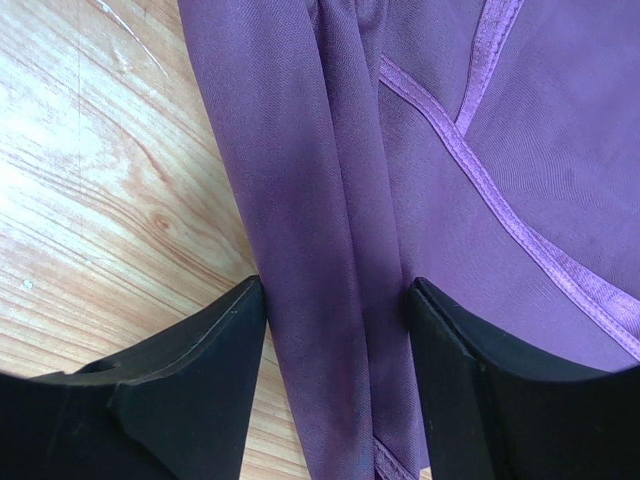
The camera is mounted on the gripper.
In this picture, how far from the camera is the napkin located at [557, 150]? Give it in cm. 18.9 centimetres
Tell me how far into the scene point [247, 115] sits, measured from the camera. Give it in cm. 12.5 centimetres
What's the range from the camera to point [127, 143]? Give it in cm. 13.2 centimetres
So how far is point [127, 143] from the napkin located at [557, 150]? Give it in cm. 17.6 centimetres
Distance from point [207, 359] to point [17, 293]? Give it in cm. 7.9 centimetres
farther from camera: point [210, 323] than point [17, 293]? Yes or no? No
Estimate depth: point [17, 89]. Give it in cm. 12.1 centimetres
